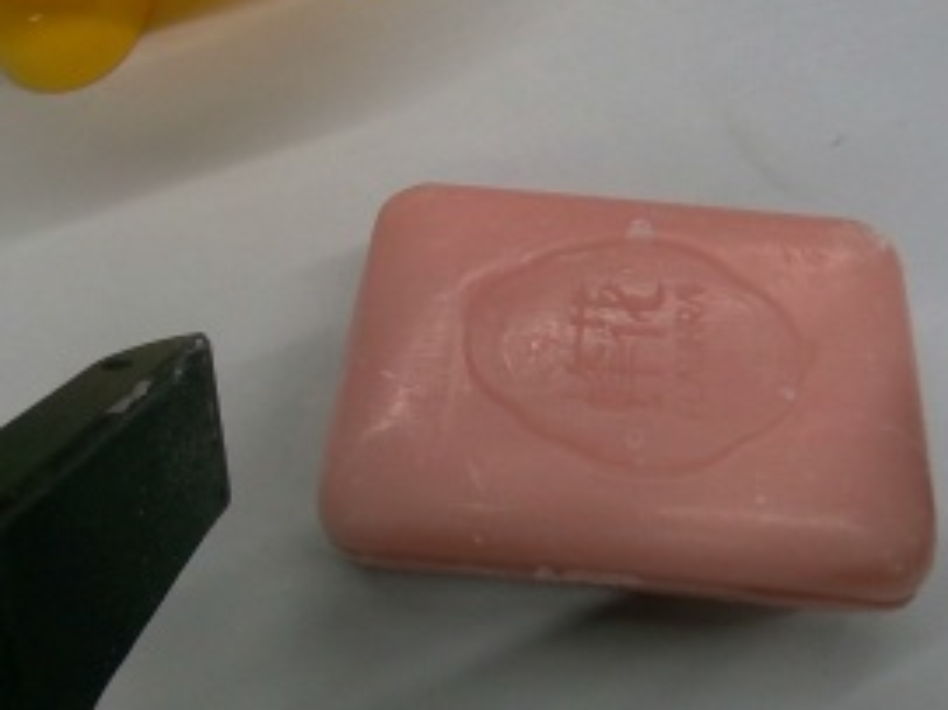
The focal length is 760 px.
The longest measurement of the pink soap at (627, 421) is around 7.2 centimeters.
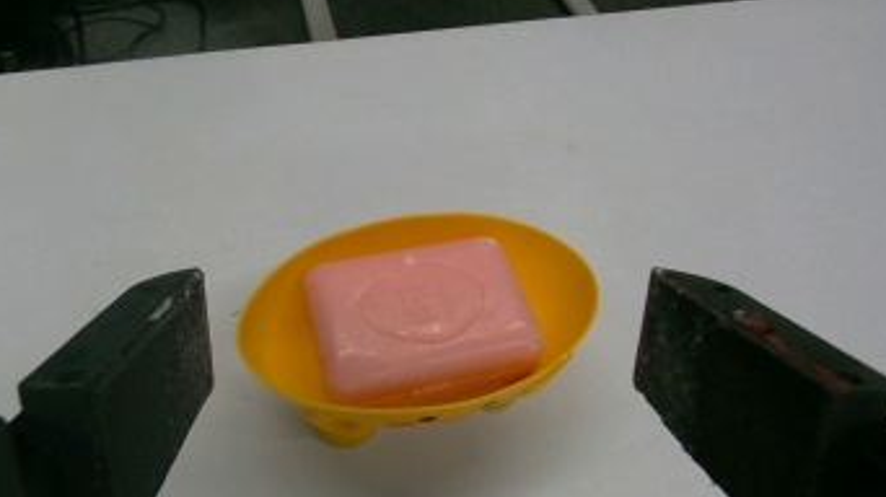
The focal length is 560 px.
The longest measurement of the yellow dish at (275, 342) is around 12.6 centimeters.
